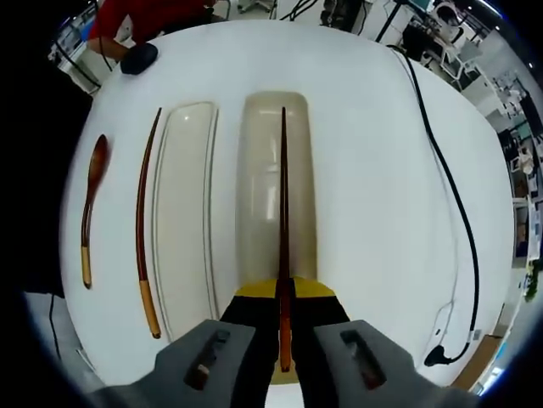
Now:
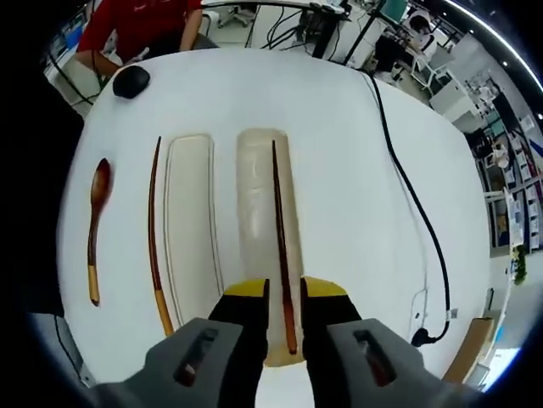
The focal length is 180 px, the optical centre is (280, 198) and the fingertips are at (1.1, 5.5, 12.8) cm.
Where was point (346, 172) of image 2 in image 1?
[378, 150]
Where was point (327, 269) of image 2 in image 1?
[347, 269]
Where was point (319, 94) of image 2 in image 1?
[346, 64]
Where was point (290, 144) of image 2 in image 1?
[310, 113]
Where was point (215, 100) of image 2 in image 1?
[225, 67]
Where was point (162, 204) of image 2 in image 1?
[154, 180]
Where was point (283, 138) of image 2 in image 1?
[303, 105]
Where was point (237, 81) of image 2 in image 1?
[252, 48]
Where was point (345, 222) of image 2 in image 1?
[375, 211]
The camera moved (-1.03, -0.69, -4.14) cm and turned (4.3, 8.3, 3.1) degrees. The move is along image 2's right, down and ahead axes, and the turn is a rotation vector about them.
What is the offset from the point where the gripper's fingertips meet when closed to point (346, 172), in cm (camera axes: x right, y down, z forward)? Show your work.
Same point in image 1: (378, 150)
Lens distortion: too large to triangulate
Depth by eye ≈ 21.1 cm
Right of the camera ≈ 8.1 cm
Down from the camera ≈ -3.3 cm
From the fingertips = (right, down, depth) − fingertips = (8.1, -3.3, 21.1) − (1.1, 5.5, 12.8) = (7.0, -8.8, 8.3) cm
Between the fingers? no
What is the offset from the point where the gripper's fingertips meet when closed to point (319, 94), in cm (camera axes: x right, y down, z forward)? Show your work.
Same point in image 1: (346, 64)
Lens distortion: too large to triangulate
Depth by eye ≈ 24.3 cm
Right of the camera ≈ 6.0 cm
Down from the camera ≈ -16.2 cm
From the fingertips = (right, down, depth) − fingertips = (6.0, -16.2, 24.3) − (1.1, 5.5, 12.8) = (4.9, -21.7, 11.5) cm
Between the fingers? no
